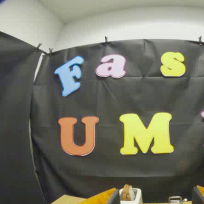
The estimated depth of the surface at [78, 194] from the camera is 880 mm.
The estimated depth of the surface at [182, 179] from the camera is 708 mm.
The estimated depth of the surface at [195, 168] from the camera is 708 mm.
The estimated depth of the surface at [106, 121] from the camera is 992 mm.
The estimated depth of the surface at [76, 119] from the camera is 1063 mm.
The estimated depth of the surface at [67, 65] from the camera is 1271 mm.
